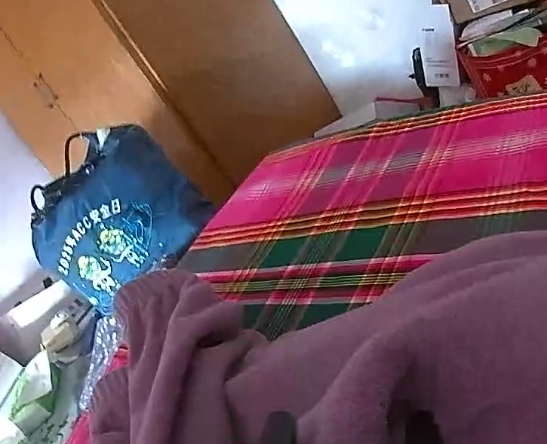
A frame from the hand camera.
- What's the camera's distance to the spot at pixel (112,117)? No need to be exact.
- Close to 119 centimeters.
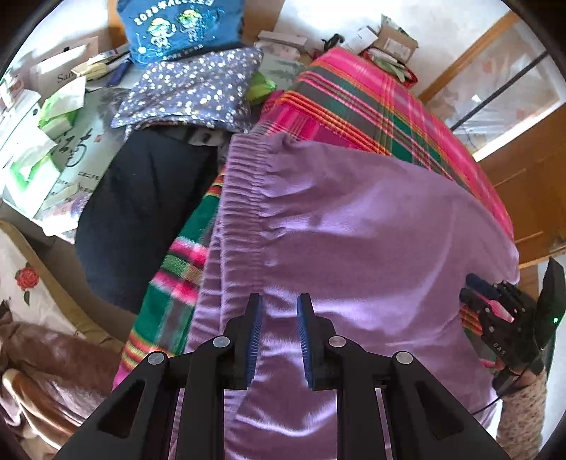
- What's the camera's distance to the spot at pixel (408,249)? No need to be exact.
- Close to 18 centimeters.
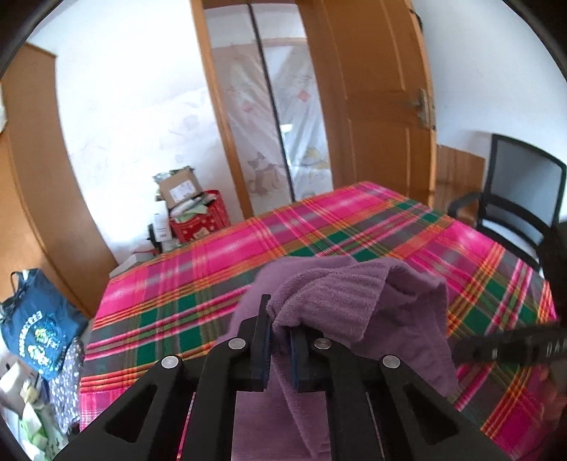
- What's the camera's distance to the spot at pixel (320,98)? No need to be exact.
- Close to 145 centimeters.
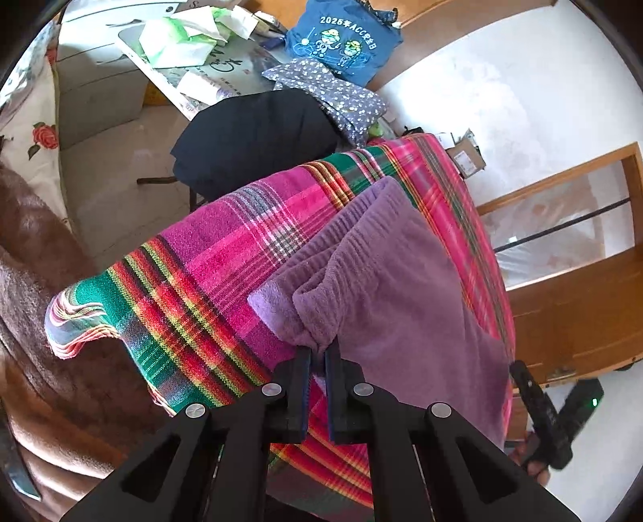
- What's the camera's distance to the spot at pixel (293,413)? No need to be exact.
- Close to 7 centimeters.
